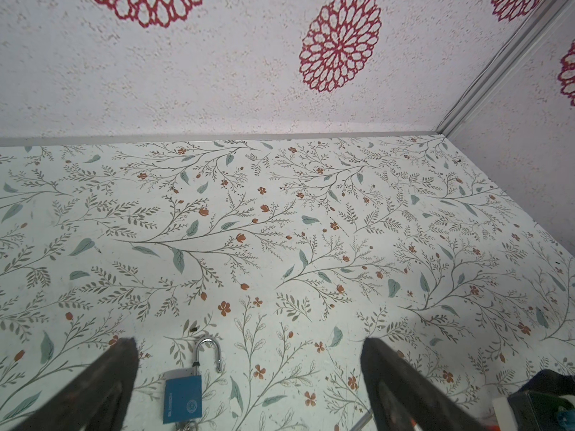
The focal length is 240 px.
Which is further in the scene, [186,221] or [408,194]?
[408,194]

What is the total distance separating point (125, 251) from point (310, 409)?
0.29 m

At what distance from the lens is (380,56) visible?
563 millimetres

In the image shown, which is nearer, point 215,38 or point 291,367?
point 291,367

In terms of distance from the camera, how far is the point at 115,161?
38.4cm

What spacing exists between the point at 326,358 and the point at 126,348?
28.2 centimetres

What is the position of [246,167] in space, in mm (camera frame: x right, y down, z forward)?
(-85, -89, 470)

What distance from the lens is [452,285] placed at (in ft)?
1.48

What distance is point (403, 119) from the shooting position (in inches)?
29.41

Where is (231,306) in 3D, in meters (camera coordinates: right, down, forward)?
(-0.077, 0.112, 0.310)

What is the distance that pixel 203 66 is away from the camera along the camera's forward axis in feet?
1.39

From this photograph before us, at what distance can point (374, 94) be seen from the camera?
63.9 cm

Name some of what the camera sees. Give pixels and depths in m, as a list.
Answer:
- blue lock (182, 397): 0.231 m

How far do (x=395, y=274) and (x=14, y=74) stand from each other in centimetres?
67.3

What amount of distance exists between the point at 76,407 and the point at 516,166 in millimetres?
909

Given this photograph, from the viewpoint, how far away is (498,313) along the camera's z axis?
0.44 meters

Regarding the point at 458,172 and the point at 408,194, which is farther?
the point at 458,172

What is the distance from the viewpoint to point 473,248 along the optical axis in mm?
519
